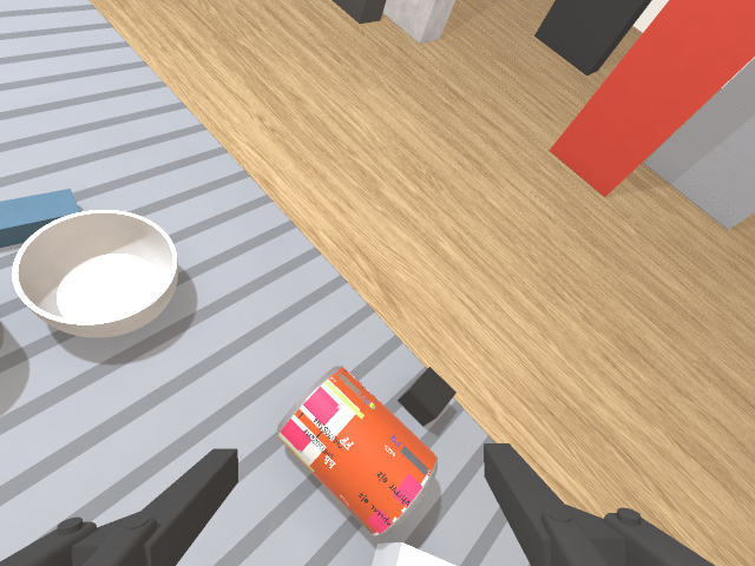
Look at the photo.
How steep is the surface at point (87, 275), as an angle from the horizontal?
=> 0 degrees.
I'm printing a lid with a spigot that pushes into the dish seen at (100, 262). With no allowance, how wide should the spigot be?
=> 104 millimetres.
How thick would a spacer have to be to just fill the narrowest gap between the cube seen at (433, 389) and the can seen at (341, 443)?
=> 31 millimetres.
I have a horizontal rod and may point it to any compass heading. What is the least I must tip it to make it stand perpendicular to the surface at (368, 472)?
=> 61 degrees.
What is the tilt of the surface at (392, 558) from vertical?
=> 1 degree.
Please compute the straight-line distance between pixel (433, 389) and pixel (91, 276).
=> 324 millimetres.
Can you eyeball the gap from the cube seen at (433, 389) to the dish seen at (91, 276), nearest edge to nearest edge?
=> 221 millimetres.
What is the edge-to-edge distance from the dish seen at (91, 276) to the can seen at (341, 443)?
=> 138 millimetres.
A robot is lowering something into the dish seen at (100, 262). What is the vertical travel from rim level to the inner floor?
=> 44 millimetres.
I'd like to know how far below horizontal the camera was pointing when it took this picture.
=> 53 degrees.
